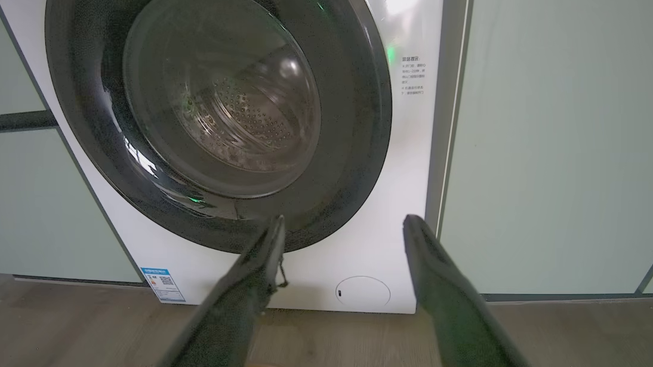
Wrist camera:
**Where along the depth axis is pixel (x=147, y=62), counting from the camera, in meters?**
0.434 meters

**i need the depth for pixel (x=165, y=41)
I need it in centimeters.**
41.5 centimeters

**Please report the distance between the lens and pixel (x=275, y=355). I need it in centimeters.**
61.0 centimeters

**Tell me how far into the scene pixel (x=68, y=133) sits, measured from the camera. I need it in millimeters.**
518 millimeters

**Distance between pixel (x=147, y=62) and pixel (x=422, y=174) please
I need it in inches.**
17.5 inches

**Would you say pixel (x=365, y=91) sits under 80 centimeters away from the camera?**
Yes

